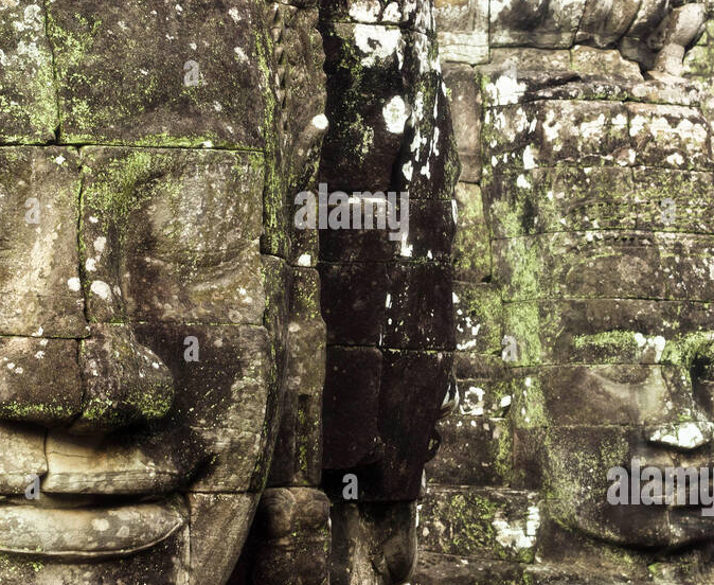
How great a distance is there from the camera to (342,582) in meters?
5.69

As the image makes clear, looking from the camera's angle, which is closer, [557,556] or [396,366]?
[396,366]

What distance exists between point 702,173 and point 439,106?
5.44 m

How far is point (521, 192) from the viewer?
1107 cm

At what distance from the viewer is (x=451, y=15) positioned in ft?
36.5

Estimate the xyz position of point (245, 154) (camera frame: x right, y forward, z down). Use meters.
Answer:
(-0.26, 4.53, -0.32)

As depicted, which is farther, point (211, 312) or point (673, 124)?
point (673, 124)

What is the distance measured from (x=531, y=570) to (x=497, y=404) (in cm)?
97

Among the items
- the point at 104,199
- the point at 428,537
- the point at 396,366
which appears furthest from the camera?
the point at 428,537

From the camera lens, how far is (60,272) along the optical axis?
422 centimetres

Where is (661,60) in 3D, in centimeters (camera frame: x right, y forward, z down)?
(182, 1156, -138)

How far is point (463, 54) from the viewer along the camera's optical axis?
11193mm

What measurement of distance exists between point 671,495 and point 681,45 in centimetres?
269

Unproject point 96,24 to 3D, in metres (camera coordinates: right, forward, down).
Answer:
(-0.59, 4.36, -0.60)

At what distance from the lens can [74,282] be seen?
4.23 metres

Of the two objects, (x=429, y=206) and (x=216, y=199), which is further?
(x=429, y=206)

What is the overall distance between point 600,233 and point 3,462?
23.2ft

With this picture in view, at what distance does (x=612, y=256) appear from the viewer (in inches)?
426

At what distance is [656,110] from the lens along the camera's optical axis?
36.2ft

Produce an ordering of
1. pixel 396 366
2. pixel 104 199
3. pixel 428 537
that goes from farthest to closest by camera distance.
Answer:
pixel 428 537, pixel 396 366, pixel 104 199

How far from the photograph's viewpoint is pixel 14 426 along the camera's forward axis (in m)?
4.18

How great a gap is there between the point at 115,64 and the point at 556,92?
6820mm

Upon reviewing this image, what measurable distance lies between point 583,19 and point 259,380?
717 centimetres
